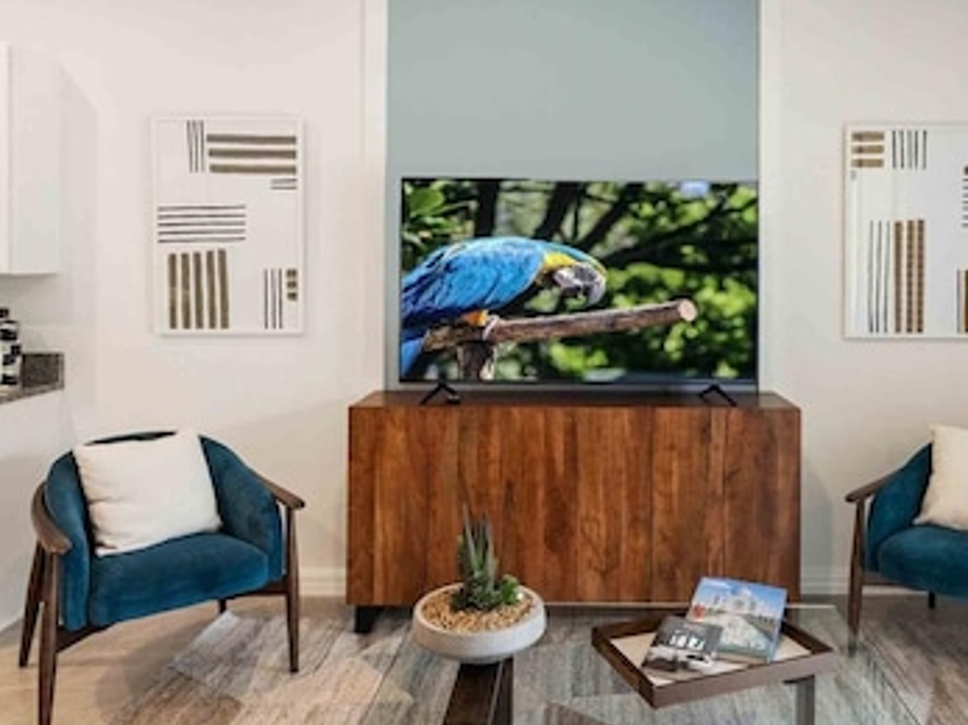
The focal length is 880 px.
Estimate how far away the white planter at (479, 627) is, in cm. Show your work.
Edges: (411, 622), (546, 627)
True span ≈ 29.7 cm
Span in pixels = √((546 − 411)² + (627 − 622)²) = 135 px
Depth = focal length × true span ÷ span in pixels = 880 × 29.7 ÷ 135 = 193.6 cm
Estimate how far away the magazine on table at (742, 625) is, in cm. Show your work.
Edges: (685, 614), (785, 614)
True span ≈ 23.7 cm
Span in pixels = 785 − 685 = 100 px
Depth = focal length × true span ÷ span in pixels = 880 × 23.7 ÷ 100 = 208.6 cm
